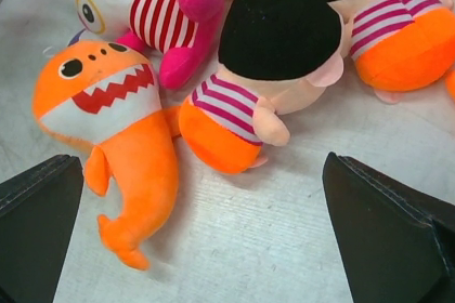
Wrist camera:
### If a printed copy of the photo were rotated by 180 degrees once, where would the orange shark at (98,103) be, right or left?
right

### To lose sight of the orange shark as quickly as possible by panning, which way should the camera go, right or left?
right

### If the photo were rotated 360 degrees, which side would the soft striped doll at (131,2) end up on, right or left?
left

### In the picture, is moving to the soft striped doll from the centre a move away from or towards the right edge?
away from

